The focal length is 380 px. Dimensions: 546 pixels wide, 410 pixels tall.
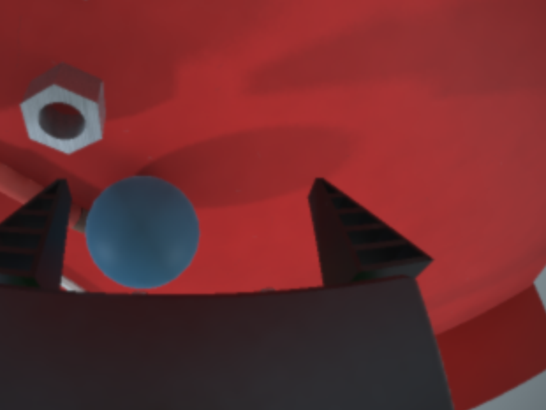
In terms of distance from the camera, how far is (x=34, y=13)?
10.6 cm

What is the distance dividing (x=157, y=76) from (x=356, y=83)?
9.2 cm

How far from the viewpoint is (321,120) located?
18.6cm

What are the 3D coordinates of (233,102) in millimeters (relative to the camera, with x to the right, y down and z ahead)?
(-17, -45, 164)

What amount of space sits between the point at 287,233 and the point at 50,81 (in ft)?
0.60

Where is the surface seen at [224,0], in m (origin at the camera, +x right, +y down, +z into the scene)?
(-0.015, -0.074, 0.125)

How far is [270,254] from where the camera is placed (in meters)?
0.28

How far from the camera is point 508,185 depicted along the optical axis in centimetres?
30.0

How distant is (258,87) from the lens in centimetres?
16.1

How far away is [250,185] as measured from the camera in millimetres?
213

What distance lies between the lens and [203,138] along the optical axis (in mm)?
177

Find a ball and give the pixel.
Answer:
(141,233)

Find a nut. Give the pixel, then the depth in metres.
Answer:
(57,122), 0.141 metres

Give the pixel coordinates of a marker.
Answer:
(11,182)

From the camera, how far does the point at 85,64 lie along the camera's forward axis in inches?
5.13
